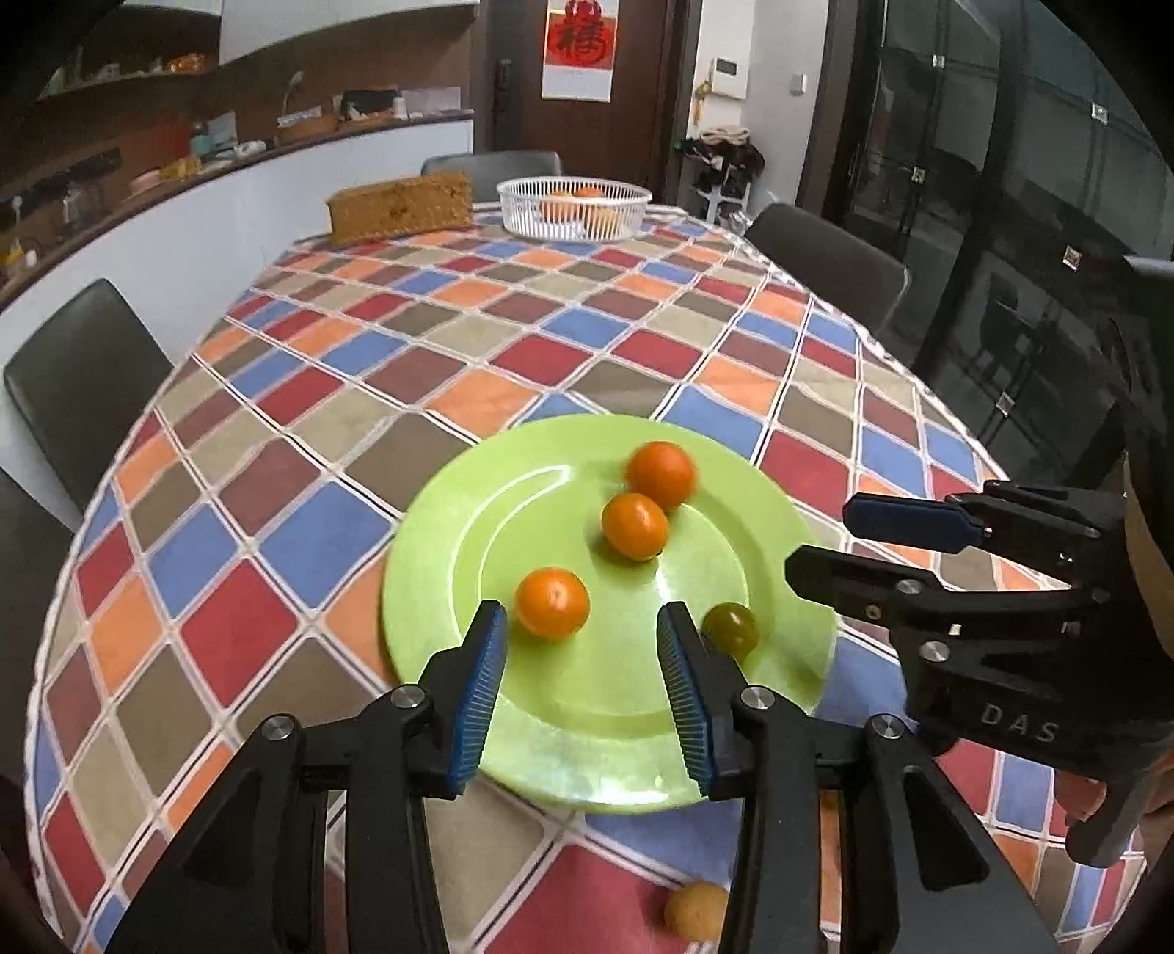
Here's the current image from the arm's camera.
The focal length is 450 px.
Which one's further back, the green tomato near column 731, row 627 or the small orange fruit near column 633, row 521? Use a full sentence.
Given the green tomato near column 731, row 627 and the small orange fruit near column 633, row 521, the farther one from the lens is the small orange fruit.
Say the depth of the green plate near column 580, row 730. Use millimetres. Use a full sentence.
The distance from the camera to the green plate near column 580, row 730 is 164 millimetres.
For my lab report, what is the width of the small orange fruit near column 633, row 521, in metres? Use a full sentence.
Side to side, the width of the small orange fruit near column 633, row 521 is about 0.035 metres.
